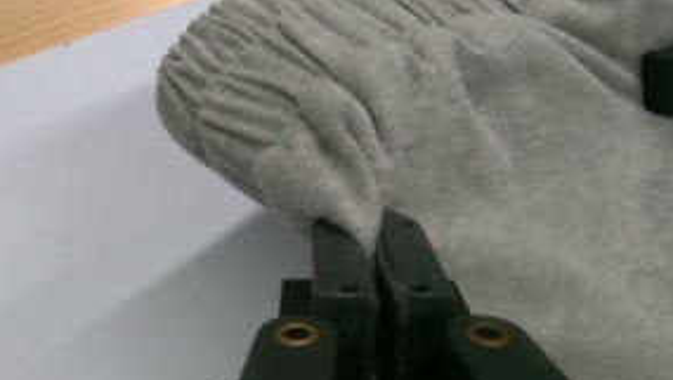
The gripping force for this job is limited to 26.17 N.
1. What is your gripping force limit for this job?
26.17 N
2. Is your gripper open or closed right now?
Closed, pinching something
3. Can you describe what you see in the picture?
My black gripper is pinching a piece of grey fabric with a gathered, elastic-looking edge, lying on a pale surface with a strip of wood-coloured surface in the top left corner.
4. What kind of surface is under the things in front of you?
A smooth, pale surface
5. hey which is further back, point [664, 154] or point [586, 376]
point [664, 154]
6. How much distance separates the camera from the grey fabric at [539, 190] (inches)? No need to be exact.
6
